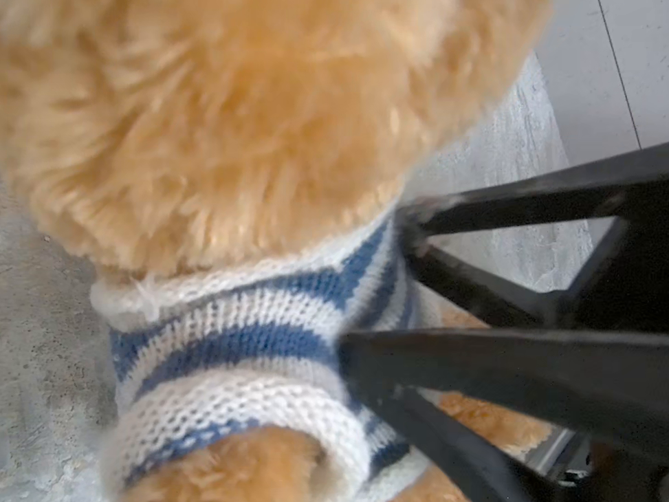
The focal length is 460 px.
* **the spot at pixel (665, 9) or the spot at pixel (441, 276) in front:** The spot at pixel (441, 276)
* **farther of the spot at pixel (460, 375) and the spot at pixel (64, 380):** The spot at pixel (64, 380)
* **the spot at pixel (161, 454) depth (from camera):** 72 millimetres
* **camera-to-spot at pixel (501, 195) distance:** 143 millimetres
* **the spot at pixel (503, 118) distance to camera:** 507 millimetres
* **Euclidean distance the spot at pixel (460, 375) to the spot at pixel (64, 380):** 130 millimetres
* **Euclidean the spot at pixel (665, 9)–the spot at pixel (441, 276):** 579 millimetres
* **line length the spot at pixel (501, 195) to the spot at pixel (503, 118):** 390 millimetres
